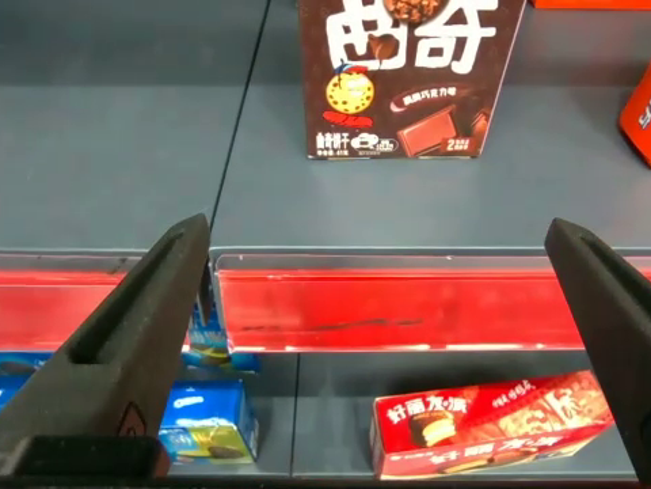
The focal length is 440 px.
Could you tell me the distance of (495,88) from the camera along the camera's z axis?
0.643 ft

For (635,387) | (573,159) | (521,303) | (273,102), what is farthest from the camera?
(273,102)

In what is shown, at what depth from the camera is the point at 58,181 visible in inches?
9.20

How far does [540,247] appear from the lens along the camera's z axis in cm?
19.1

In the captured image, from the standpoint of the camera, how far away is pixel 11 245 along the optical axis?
207 mm

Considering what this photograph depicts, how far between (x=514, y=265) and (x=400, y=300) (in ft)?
0.170

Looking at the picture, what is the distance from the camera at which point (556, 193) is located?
0.697 ft

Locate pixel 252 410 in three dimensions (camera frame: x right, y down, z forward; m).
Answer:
(-0.091, 0.211, 0.566)

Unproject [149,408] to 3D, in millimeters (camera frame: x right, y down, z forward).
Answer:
(-33, 31, 86)

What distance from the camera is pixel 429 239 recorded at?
19.8 centimetres

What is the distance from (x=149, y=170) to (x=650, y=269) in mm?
246

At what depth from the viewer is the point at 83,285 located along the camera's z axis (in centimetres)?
20.1

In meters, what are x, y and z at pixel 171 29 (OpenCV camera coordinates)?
(-0.113, -0.158, 0.330)

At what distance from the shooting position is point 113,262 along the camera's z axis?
0.201 meters

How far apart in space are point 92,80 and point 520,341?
0.297m

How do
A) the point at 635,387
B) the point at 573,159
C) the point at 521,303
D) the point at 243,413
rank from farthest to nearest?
the point at 243,413 → the point at 573,159 → the point at 521,303 → the point at 635,387

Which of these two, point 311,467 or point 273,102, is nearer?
point 273,102

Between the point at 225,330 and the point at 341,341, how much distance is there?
5.4cm

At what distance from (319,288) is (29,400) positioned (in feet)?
0.429

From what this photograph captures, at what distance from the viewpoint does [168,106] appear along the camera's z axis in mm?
271

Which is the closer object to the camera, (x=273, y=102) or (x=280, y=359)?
(x=273, y=102)

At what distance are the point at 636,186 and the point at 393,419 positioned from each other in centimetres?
32.6
